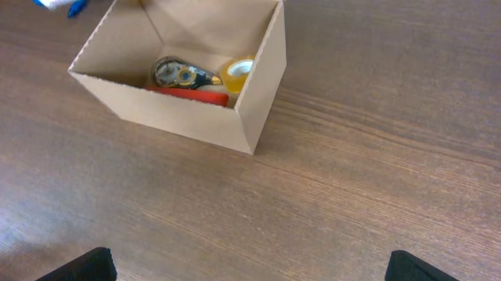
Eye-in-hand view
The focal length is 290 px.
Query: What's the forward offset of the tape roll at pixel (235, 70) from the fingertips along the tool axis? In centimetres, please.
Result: About 30.4 centimetres, forward only.
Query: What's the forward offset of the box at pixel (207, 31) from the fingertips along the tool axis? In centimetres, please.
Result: About 32.5 centimetres, forward only.
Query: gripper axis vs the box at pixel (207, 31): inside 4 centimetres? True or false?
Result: false
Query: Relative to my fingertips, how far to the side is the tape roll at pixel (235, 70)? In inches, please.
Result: That's 0.9 inches to the left.
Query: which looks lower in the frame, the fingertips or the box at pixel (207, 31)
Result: The fingertips are lower in the frame.
